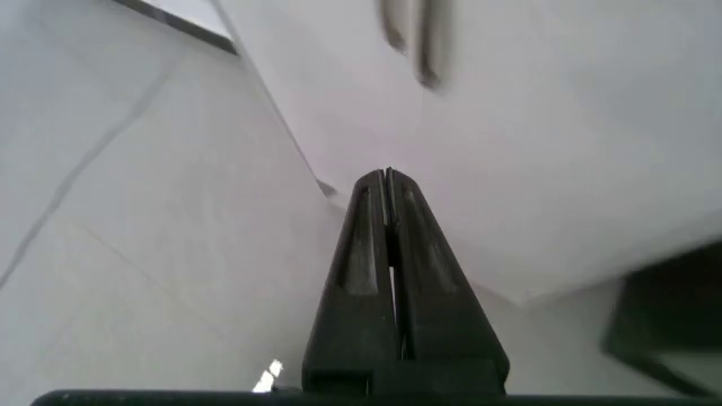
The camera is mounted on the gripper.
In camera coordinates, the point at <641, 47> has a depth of 22.7 cm.
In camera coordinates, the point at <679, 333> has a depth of 57.3 cm.
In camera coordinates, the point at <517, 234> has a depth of 54.5 cm.
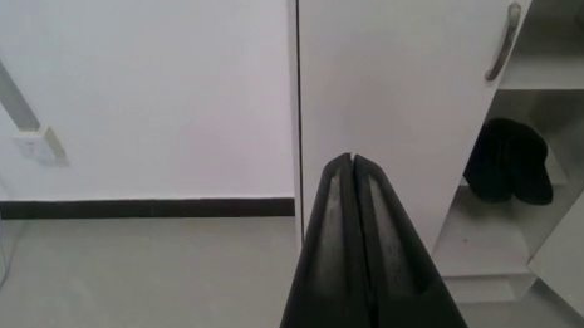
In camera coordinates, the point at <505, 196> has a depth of 76.2 cm.
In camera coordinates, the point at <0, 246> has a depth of 119.3 cm.
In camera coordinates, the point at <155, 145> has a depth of 104.6 cm.
